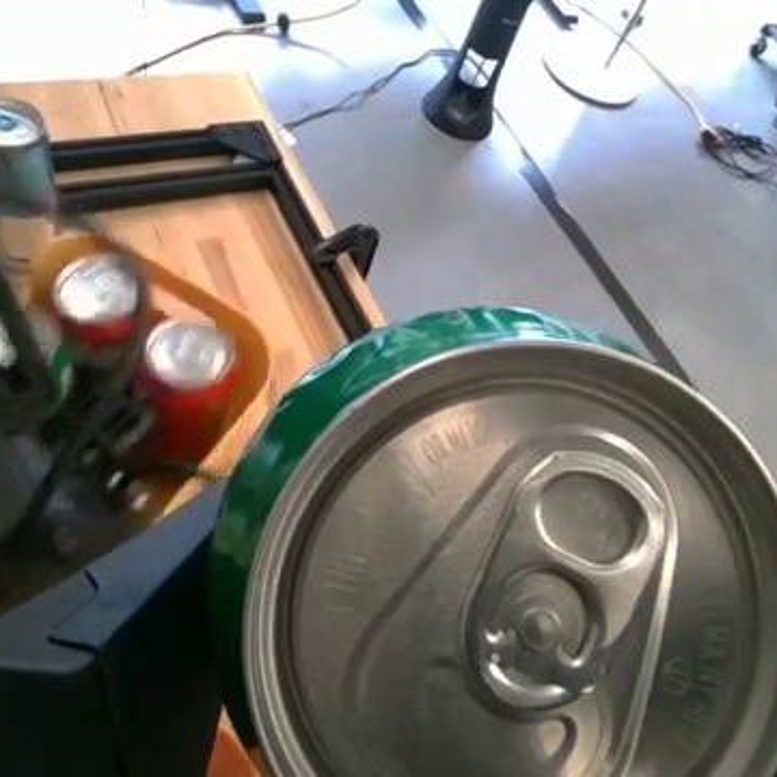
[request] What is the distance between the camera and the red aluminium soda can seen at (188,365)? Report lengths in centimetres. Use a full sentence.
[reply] The red aluminium soda can seen at (188,365) appears at a camera distance of 44.8 cm.
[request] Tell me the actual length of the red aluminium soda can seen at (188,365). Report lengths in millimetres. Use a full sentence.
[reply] The overall length of the red aluminium soda can seen at (188,365) works out to 94 mm.
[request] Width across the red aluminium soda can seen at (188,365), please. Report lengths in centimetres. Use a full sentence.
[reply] The real width of the red aluminium soda can seen at (188,365) is roughly 5.5 cm.
